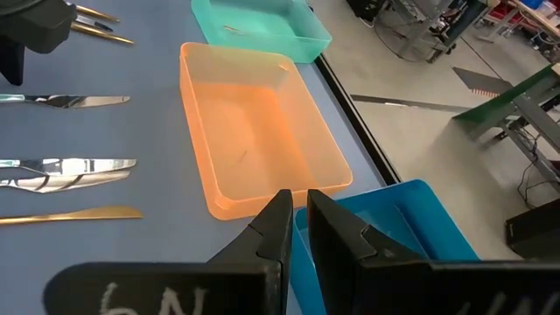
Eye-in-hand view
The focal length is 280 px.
> Please report the distance between the lens and pixel x=530, y=220. [metres] Leave out the unit.
1.90
> Determine the distance from pixel x=322, y=218 to pixel x=458, y=186. [metres] Leave out the unit.
2.46
> Pixel x=558, y=96 further away than pixel x=322, y=218? (yes/no)
Yes
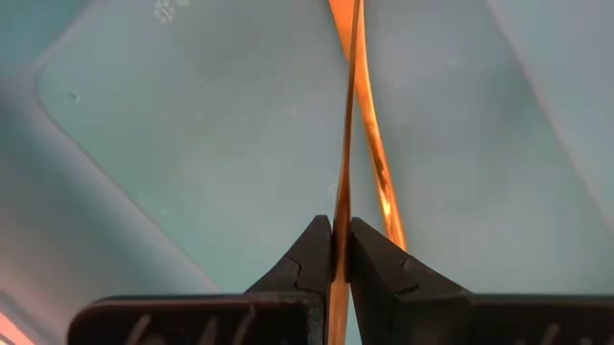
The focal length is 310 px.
> Please report the distance between the lens and pixel x=389, y=310. [metres] Leave out the unit.
0.06
> Determine the distance from pixel x=28, y=191 to pixel x=389, y=310. [metres] Leave out the unit.
0.15
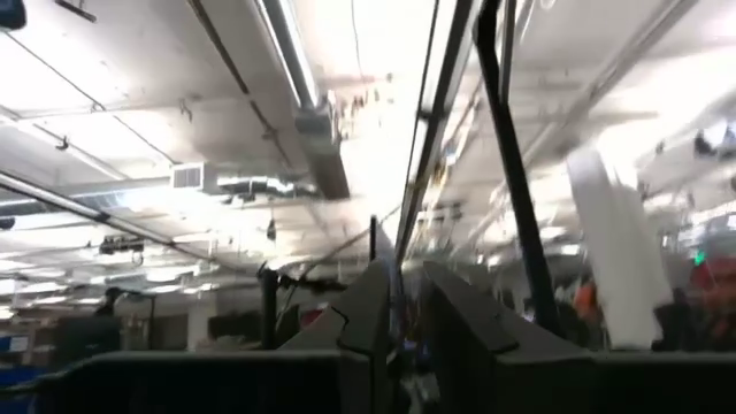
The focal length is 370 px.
> Please report the distance between the lens and pixel x=533, y=78. [metres] Leave out the unit.
2.98
> Determine the distance from pixel x=482, y=354 to pixel x=533, y=78. [metres] Leave out the unit.
3.37
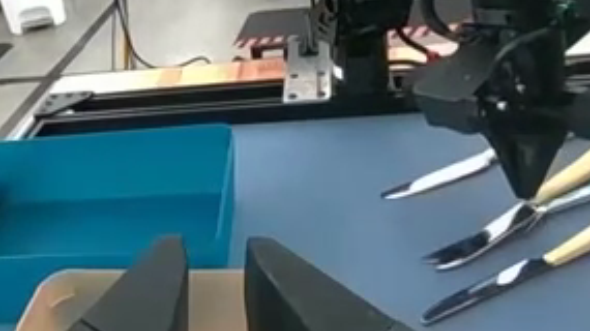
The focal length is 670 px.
> Please report the distance between the lens and pixel x=533, y=183. [metres] Leave out the unit.
0.54
> Determine the distance from pixel x=435, y=104 to pixel x=19, y=226. [metres] Leave out the unit.
0.38
